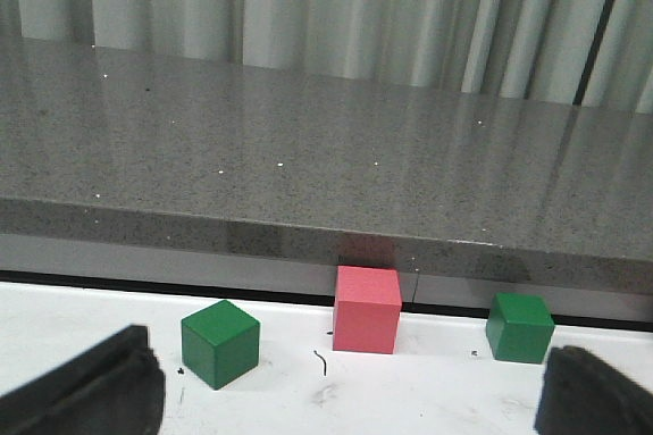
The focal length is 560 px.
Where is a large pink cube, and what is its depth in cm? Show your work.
Position in the image: (367, 309)
Opposite edges: (365, 351), (370, 268)
Apparent size = √((370 − 365)² + (351 − 268)²) = 83 px
Actual size ≈ 8.1 cm
Distance from the camera = focal length × actual size / apparent size = 560 × 8.1 / 83 = 54.7 cm
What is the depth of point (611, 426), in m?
0.09
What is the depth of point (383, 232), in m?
0.56
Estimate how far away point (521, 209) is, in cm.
65.0
